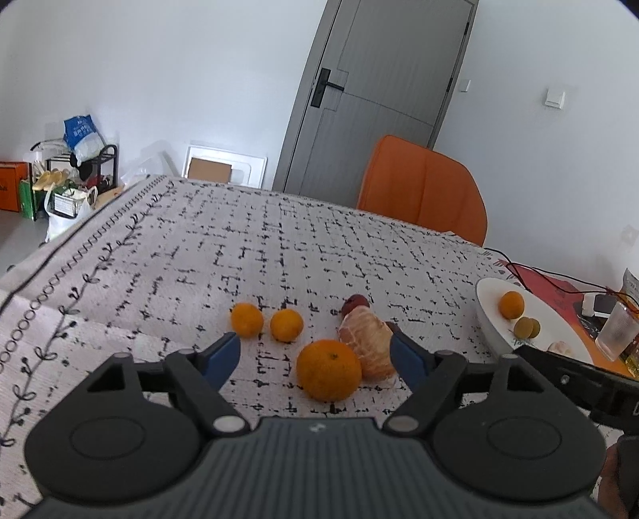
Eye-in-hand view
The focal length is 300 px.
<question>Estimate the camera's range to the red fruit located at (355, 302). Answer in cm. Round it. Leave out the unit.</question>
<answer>26</answer>
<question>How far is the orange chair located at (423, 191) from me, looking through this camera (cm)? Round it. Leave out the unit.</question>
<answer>84</answer>
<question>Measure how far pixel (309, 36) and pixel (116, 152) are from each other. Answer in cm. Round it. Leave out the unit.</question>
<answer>130</answer>
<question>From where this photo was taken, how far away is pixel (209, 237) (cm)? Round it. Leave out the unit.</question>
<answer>31</answer>
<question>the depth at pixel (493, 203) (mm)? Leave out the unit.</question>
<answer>1156</answer>
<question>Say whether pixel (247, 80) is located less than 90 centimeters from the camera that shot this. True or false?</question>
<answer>False.</answer>
